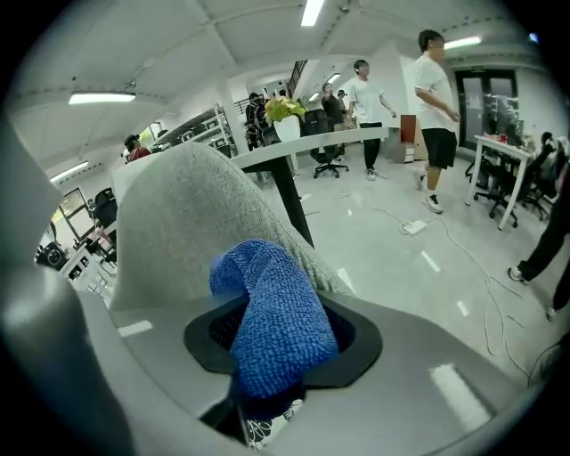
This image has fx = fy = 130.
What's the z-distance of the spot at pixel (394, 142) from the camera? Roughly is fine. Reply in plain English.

The spot at pixel (394, 142) sits 2.0 m from the camera.

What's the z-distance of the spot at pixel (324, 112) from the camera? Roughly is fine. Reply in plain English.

The spot at pixel (324, 112) sits 1.6 m from the camera.

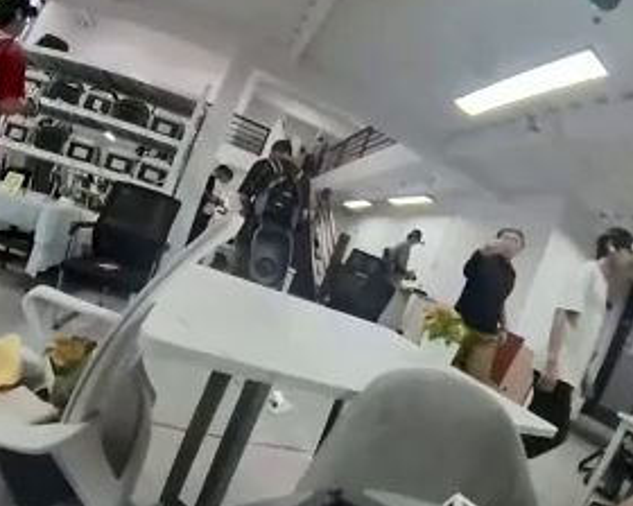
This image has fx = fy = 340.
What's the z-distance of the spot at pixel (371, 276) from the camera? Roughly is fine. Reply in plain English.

The spot at pixel (371, 276) sits 2.5 m from the camera.

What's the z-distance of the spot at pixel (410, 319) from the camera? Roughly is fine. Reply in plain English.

The spot at pixel (410, 319) sits 4.6 m from the camera.

